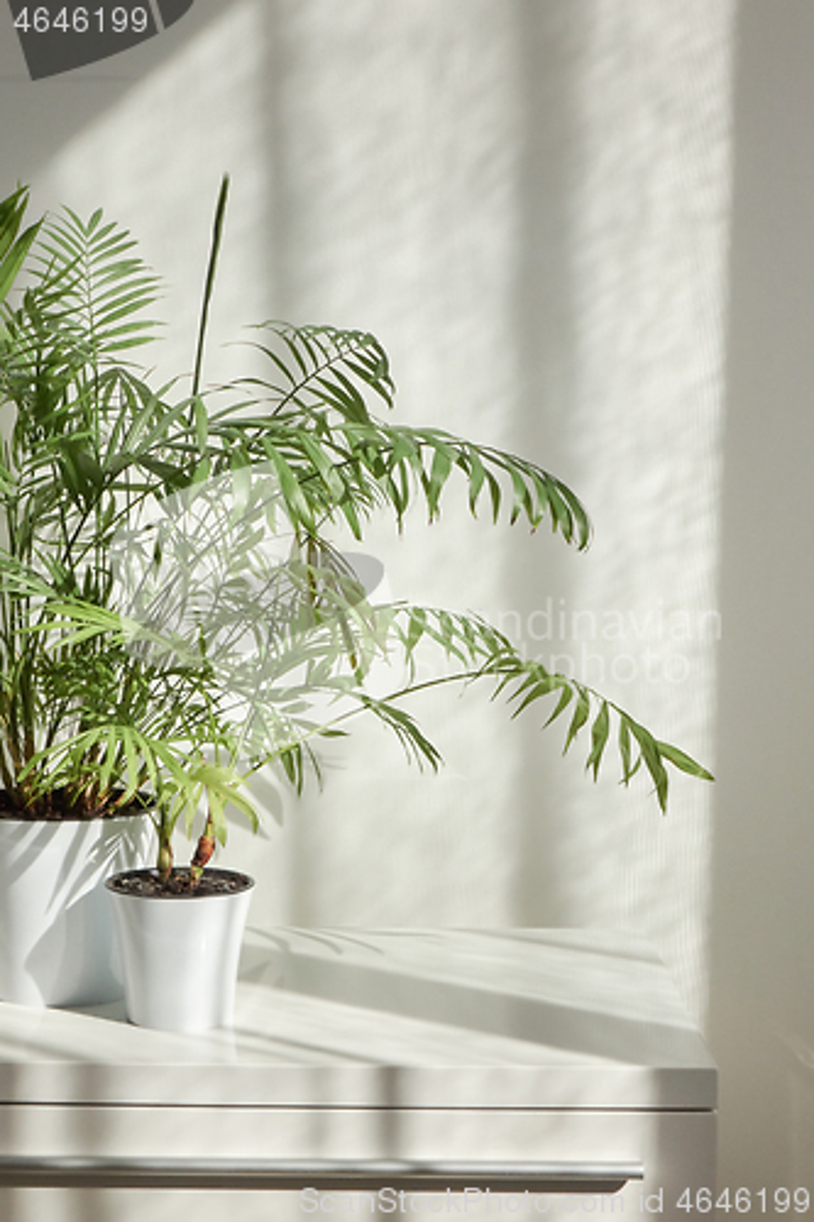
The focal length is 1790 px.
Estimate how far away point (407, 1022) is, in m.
1.400
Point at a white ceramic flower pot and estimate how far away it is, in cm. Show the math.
Pixel: (182, 954)
Edge pixels: (174, 1030), (209, 871)
Size in pixels = sqrt((209 - 174)^2 + (1030 - 871)^2) = 163 px
Physical size: about 12.5 cm
Depth = focal length * physical size / size in pixels = 1790 * 12.5 / 163 = 137.3 cm
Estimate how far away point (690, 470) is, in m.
1.713
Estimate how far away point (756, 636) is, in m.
1.718
